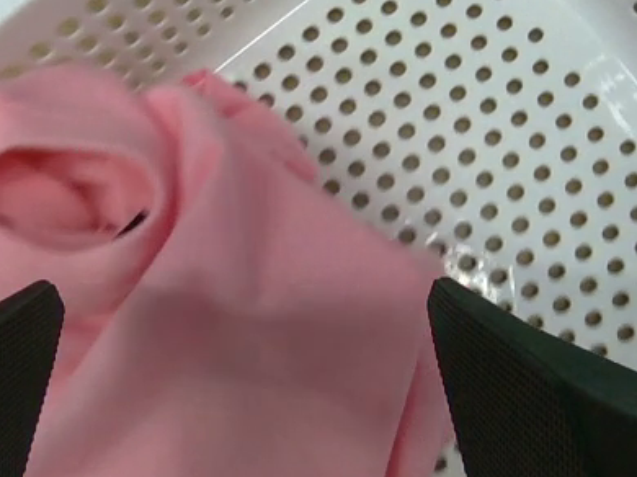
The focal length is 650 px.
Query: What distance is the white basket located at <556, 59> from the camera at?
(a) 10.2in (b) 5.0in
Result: a
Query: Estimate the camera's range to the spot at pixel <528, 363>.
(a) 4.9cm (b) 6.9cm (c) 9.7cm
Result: c
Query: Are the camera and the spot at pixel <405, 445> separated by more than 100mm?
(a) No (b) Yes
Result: b
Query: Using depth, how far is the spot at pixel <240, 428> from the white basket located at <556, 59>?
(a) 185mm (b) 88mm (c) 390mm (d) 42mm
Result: a
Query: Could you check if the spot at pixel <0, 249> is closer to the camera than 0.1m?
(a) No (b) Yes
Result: a
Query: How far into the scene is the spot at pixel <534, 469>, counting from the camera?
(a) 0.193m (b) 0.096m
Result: b
